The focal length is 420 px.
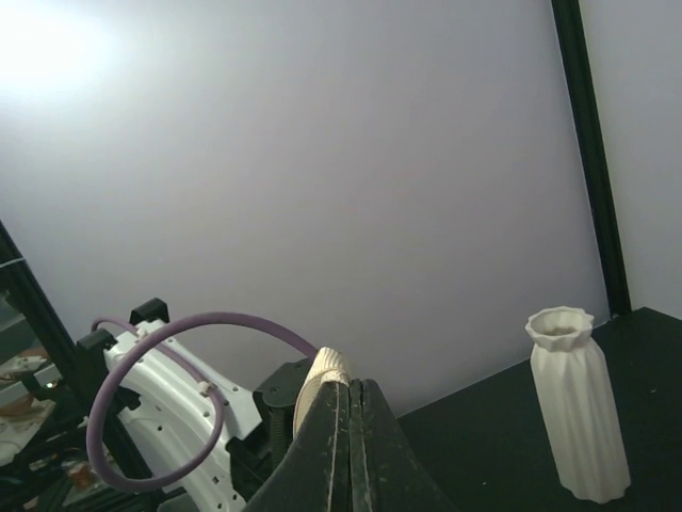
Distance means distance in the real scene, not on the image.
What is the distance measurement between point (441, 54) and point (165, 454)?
73.1 cm

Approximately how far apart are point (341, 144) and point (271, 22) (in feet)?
0.725

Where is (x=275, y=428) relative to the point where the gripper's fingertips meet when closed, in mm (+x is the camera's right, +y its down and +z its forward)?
(-44, 81, 182)

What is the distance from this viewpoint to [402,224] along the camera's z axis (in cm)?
77.2

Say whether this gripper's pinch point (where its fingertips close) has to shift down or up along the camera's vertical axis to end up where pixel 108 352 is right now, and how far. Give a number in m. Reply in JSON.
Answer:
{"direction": "down", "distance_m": 0.060}

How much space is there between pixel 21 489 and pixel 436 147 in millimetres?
1479

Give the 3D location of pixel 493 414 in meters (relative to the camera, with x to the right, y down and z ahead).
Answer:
(0.268, 0.267, 0.706)

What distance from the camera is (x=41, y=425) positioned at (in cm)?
127.5

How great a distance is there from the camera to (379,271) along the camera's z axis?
30.86 inches

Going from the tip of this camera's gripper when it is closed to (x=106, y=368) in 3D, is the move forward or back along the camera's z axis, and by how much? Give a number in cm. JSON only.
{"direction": "forward", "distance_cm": 32.0}

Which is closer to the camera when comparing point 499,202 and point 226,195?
point 226,195

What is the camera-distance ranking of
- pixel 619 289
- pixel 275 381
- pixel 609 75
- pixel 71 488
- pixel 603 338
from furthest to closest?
pixel 71 488, pixel 619 289, pixel 603 338, pixel 609 75, pixel 275 381

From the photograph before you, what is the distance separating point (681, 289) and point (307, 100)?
74.0 centimetres

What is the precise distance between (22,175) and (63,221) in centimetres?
8.9

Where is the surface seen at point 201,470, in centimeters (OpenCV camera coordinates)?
(-14.4, 22.7, 44.1)

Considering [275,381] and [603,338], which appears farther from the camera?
[603,338]

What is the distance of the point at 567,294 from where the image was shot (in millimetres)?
868

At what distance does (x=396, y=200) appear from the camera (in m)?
0.761

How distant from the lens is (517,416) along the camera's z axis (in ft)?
2.238

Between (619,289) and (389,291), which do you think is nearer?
(389,291)

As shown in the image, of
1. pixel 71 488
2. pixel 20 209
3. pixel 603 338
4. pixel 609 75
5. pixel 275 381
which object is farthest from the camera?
pixel 71 488

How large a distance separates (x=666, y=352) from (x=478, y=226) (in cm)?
37.3

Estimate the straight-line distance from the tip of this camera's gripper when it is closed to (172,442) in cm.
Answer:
44.1

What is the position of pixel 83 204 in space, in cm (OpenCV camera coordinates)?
(-41.1, -8.6, 67.2)

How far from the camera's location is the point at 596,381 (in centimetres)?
46.1

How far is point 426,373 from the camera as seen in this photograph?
2.783ft

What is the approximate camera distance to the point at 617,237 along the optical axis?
82.8cm
